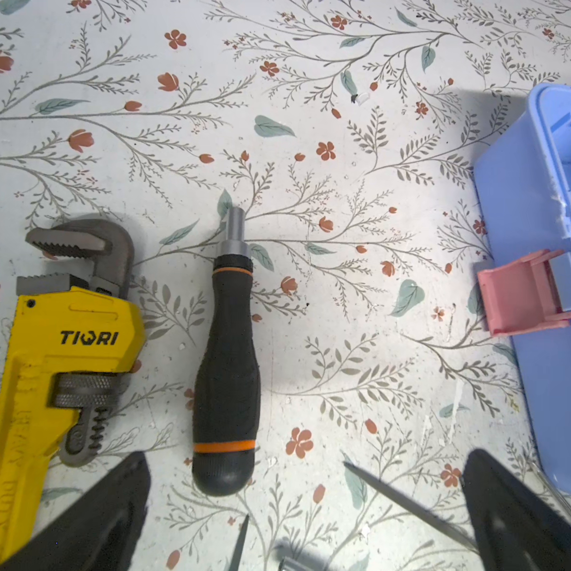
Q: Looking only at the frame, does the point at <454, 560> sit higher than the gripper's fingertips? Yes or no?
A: no
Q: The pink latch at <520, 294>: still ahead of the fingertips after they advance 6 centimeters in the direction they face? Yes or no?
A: yes
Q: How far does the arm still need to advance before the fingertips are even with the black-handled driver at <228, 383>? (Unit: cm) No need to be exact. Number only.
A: 7
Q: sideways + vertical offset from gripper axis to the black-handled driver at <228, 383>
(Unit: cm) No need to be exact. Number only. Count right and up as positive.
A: [-4, -3]
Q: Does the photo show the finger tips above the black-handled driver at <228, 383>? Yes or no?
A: no
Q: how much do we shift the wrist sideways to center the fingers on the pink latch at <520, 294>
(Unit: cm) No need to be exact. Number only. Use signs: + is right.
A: 15
